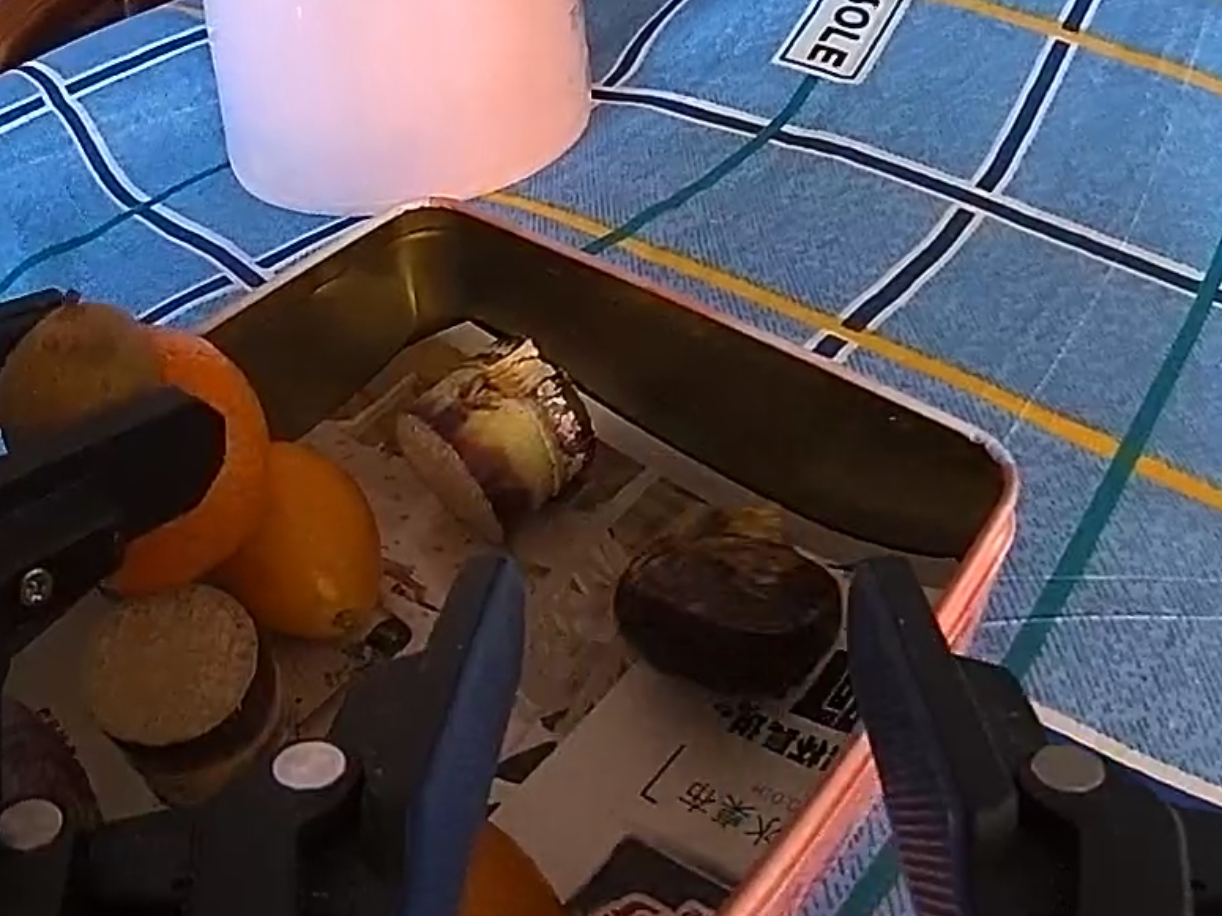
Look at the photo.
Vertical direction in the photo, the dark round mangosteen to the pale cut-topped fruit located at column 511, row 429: up.
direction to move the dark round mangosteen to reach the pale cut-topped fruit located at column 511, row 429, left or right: left
